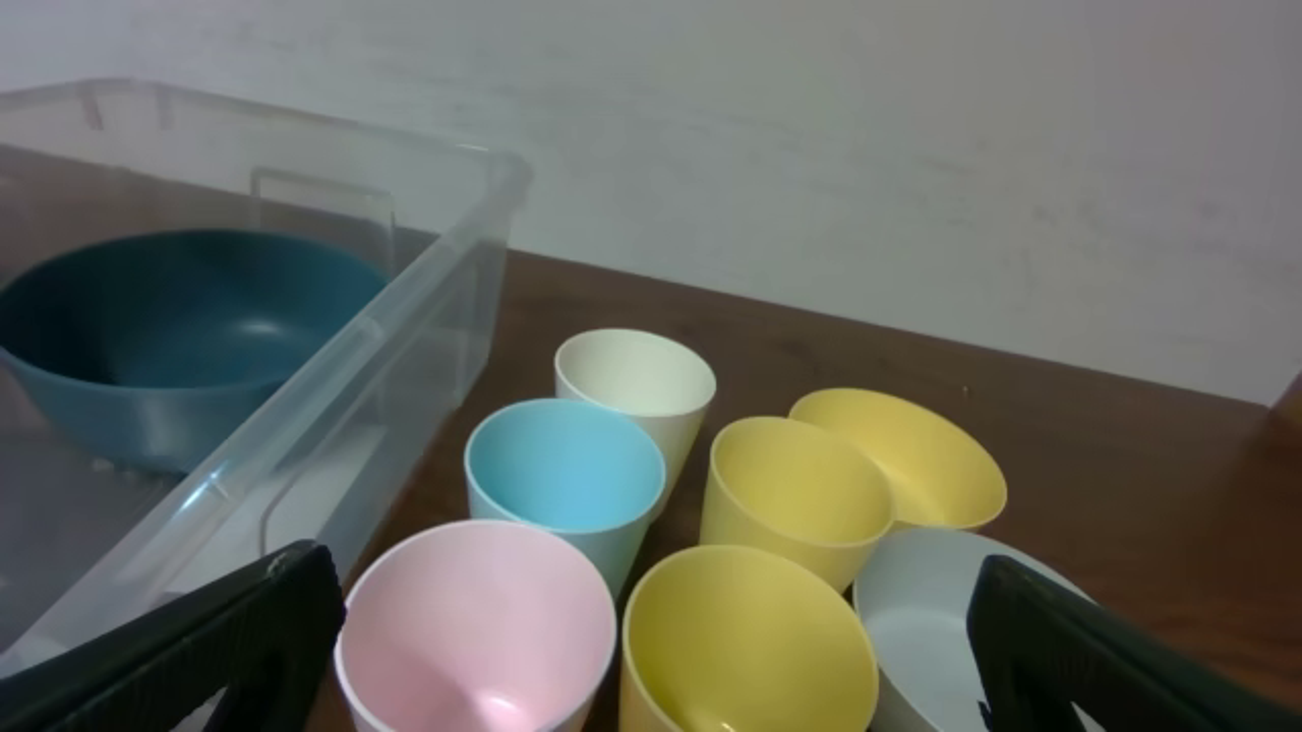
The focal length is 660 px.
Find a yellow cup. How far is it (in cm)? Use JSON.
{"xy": [798, 495], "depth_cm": 31.1}
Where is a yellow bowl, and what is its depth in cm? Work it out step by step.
Pixel: (942, 470)
Edges: (846, 389), (975, 525)
Size in the image = √((975 − 846)² + (525 − 389)²) = 187 px
Real size ≈ 10.4 cm
Depth = focal length × real size / size in the image = 660 × 10.4 / 187 = 36.7 cm
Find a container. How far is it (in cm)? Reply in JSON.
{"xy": [133, 155], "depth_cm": 40.7}
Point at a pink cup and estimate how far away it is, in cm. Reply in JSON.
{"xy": [477, 637], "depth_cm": 23.6}
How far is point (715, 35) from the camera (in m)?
0.511
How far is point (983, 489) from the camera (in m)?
0.360
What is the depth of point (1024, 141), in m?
0.521
